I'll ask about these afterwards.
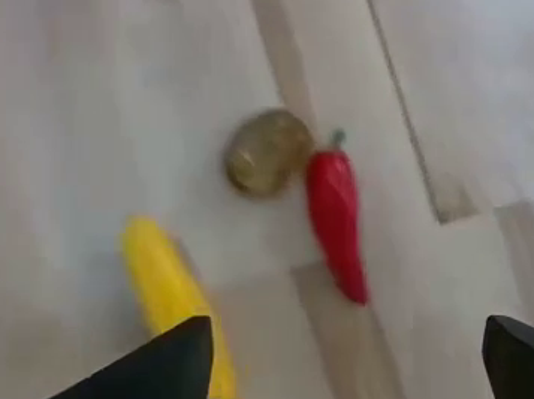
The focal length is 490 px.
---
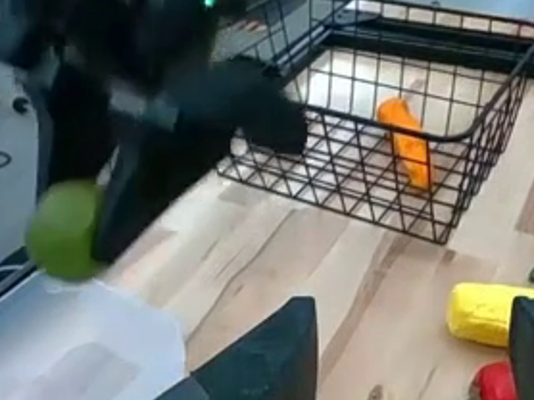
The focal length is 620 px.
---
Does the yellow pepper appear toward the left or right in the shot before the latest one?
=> left
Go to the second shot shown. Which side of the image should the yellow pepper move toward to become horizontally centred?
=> left
